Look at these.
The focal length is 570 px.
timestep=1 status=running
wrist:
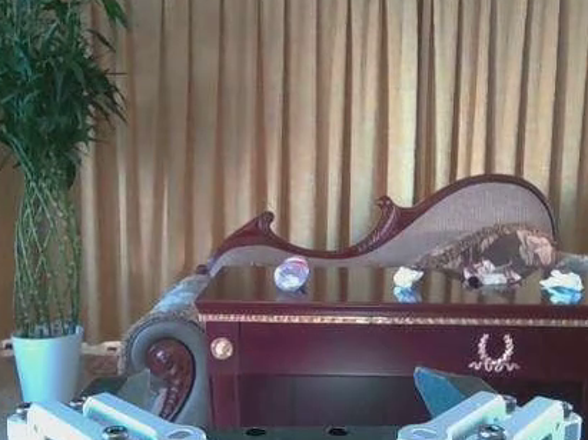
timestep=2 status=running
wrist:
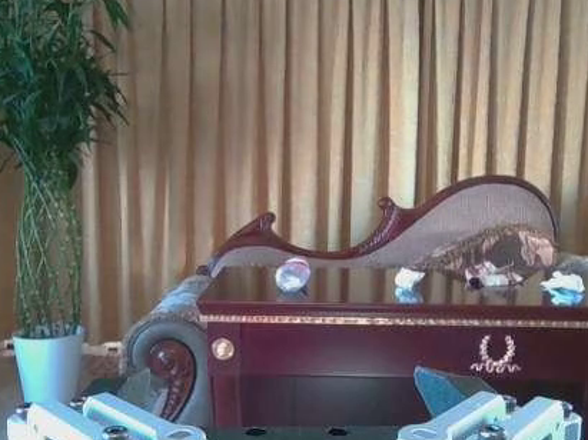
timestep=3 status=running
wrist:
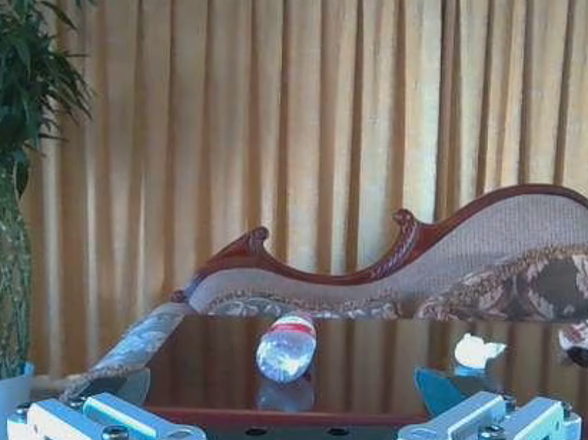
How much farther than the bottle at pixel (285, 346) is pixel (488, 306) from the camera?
4.2 feet
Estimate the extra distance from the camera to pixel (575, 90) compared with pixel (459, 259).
2.1 feet
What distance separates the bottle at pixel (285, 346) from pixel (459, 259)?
5.3 feet
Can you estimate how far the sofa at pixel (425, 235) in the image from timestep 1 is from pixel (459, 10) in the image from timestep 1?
4.6 feet
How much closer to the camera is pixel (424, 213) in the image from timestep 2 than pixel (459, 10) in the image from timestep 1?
1.7 feet
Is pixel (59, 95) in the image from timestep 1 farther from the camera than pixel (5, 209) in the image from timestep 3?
yes
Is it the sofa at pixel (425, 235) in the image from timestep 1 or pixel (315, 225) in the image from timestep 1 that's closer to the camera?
the sofa at pixel (425, 235) in the image from timestep 1
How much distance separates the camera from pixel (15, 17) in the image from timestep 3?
6.9 feet
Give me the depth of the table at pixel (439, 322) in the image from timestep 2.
3.7 feet
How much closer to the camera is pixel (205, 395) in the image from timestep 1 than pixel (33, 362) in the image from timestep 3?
2.9 feet
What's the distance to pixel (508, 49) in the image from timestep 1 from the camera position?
10.8 feet
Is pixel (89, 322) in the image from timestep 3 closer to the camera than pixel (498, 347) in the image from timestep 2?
no
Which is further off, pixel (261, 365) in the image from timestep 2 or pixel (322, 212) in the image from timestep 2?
pixel (322, 212) in the image from timestep 2
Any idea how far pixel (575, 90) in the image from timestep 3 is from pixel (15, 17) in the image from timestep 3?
8.2 feet
